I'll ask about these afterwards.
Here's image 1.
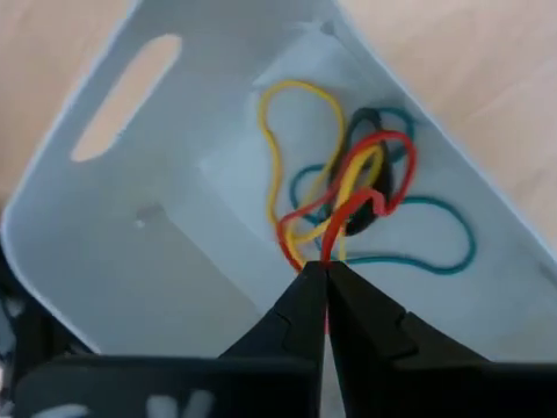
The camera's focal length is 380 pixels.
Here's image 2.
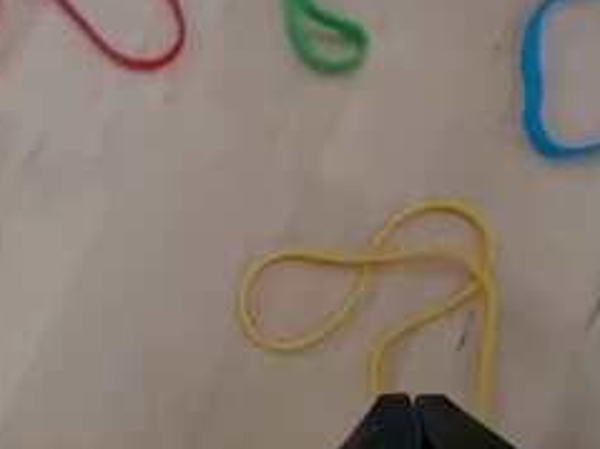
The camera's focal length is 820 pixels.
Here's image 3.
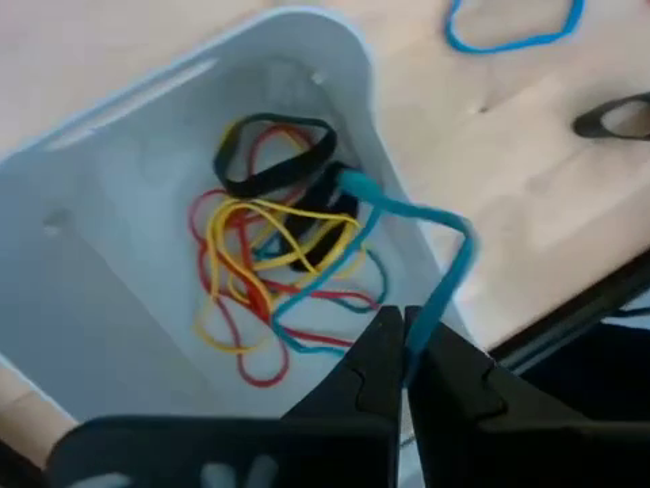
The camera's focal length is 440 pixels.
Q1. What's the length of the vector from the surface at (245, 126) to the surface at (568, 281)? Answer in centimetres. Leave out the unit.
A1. 21.8

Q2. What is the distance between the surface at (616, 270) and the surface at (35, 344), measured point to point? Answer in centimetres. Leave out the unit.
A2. 31.7

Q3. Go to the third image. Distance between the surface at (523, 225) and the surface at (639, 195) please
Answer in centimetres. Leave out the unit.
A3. 8.3

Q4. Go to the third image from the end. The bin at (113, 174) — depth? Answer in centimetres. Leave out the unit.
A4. 16.1

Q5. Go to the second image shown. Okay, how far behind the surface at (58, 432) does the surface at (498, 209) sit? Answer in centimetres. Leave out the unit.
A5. 3.9

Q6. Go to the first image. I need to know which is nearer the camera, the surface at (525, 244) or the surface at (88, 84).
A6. surface at (88, 84)

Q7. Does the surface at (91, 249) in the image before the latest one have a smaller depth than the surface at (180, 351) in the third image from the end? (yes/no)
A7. no

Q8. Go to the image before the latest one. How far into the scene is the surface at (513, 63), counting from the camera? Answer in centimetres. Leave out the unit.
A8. 26.3

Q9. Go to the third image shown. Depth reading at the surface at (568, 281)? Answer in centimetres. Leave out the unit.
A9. 27.2

